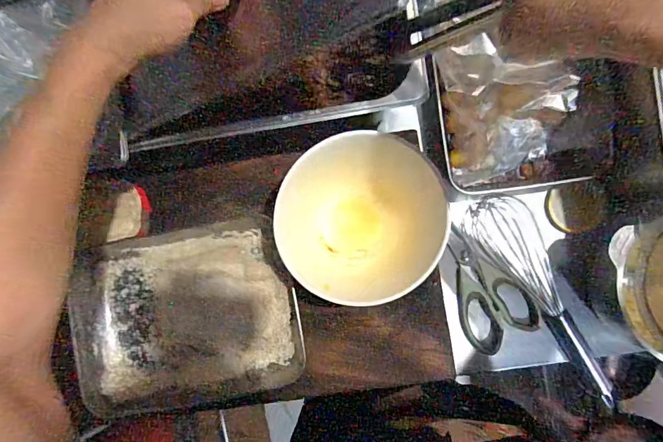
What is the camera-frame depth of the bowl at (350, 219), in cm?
47.5
